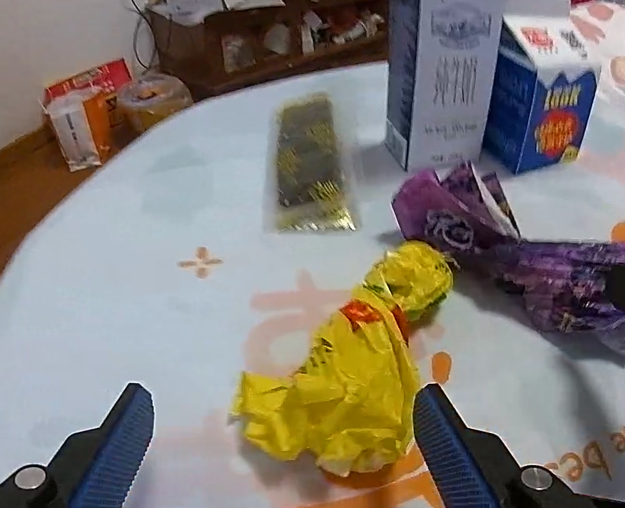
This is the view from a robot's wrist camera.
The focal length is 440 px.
Input: is the tall pale milk carton at pixel x=443, y=51 behind the round table at pixel x=168, y=352 depth-wise
A. No
B. Yes
Output: B
Input: Quick sanity check: the crumpled purple wrapper at pixel x=531, y=261 more than 300 millimeters out from the camera?
A. Yes
B. No
Output: B
Input: What's the camera's distance to the blue-and-white carton at pixel x=542, y=95?
A. 363 millimeters
B. 213 millimeters
C. 126 millimeters
D. 617 millimeters
Output: B
Input: camera to the flat dark-and-gold packet at pixel x=311, y=161 longer than camera to point x=428, y=400?
A. No
B. Yes
Output: B
Input: Please compare the crumpled yellow wrapper at pixel x=344, y=374 and the cluttered shelf at pixel x=274, y=11 and say which is nearer to the camera.
A. the cluttered shelf
B. the crumpled yellow wrapper
Output: B
Input: How far is the flat dark-and-gold packet at pixel x=311, y=161 to the cluttered shelf at pixel x=274, y=11?
A. 596 millimeters
B. 1573 millimeters
C. 2556 millimeters
D. 968 millimeters
Output: B
Input: which is nearer, point x=581, y=70 or point x=545, y=272
A. point x=545, y=272
B. point x=581, y=70
Output: A
